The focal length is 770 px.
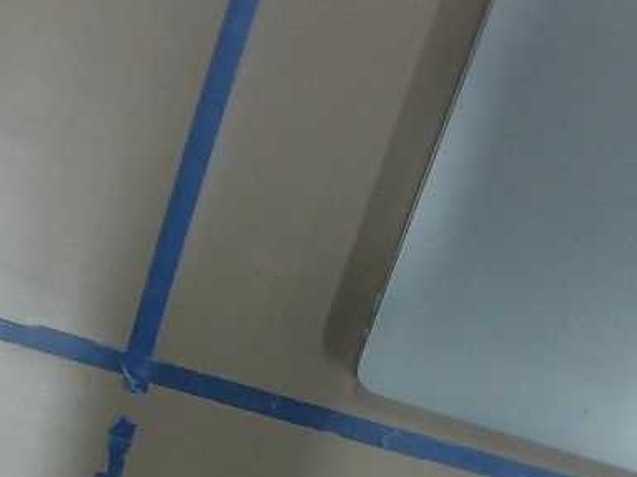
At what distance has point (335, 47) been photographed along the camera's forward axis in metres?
0.288

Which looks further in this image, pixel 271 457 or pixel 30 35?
pixel 271 457

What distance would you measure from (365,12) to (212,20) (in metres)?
0.055

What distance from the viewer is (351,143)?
0.963ft

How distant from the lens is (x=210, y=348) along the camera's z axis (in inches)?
11.72

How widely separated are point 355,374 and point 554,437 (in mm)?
84

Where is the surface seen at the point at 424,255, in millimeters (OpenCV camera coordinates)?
(40, 6, 295)

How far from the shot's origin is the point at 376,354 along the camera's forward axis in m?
0.297

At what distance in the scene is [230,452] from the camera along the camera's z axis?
30.4cm

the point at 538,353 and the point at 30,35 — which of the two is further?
the point at 538,353

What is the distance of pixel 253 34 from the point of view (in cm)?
28.4

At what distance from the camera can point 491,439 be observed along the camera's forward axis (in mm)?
317

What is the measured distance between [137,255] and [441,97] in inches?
5.04

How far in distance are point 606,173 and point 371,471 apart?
14.7 cm

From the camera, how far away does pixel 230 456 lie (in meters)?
0.305

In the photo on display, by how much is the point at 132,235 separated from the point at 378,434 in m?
0.127

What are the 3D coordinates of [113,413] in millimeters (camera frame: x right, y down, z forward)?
(-81, 69, 296)

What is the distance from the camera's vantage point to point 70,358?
0.291 meters

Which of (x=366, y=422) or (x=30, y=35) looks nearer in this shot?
(x=30, y=35)

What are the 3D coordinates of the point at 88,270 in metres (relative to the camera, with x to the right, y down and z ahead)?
(-0.087, 0.012, 0.288)

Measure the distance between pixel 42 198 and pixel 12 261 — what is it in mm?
27
